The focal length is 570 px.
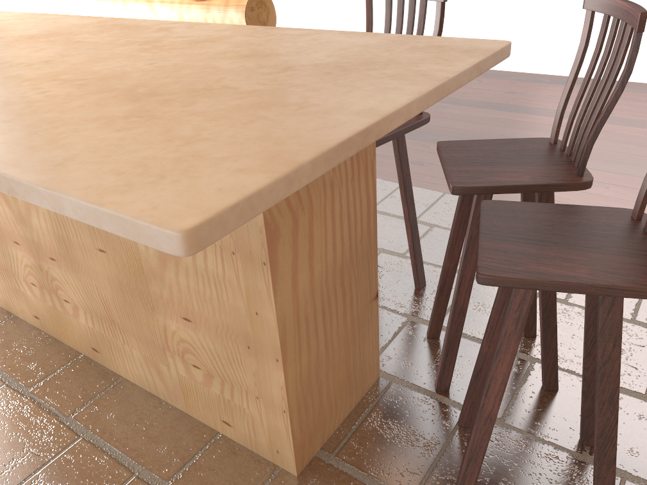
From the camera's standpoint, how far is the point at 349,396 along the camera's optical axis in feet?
6.69

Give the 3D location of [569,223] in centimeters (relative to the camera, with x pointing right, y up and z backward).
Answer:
(63, 5, -146)

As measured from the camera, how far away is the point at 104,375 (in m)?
2.33

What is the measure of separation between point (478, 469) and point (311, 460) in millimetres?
555

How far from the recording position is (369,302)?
6.50 ft

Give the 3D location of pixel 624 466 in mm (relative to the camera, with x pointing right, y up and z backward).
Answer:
(957, -712, -1810)

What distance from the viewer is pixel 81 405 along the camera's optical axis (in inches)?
86.2

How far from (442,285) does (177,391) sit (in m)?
1.08

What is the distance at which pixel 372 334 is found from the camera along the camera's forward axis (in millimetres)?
2068

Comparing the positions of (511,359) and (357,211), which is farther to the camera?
(357,211)

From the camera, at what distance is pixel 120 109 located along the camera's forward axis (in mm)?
1177

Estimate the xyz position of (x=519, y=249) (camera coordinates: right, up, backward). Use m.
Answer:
(0.47, -0.02, -1.36)

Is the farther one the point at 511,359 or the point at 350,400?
the point at 350,400

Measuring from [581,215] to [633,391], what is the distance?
0.96 meters

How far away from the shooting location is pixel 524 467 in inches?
72.0

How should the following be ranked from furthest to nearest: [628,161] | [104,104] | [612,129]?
1. [612,129]
2. [628,161]
3. [104,104]

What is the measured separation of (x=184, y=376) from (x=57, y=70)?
1067 millimetres

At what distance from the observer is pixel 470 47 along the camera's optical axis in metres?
1.47

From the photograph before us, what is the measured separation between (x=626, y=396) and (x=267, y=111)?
174 cm

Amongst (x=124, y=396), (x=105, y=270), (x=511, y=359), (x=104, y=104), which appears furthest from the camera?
(x=124, y=396)

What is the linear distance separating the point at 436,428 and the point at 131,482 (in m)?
1.04

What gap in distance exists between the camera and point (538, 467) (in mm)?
1826

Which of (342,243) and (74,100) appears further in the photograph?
(342,243)
